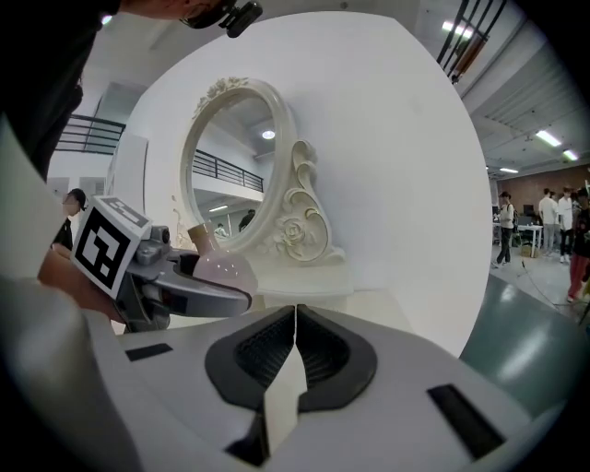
- the bottle at (221, 269) observed depth: 0.15 m.
- camera depth of pixel (363, 190): 0.31 m.
- pixel (275, 149) distance to camera: 0.33 m.
- distance pixel (363, 190) to the bottle at (221, 269): 0.33 m.
- pixel (425, 216) ↔ pixel (379, 145) distance: 0.21 m.
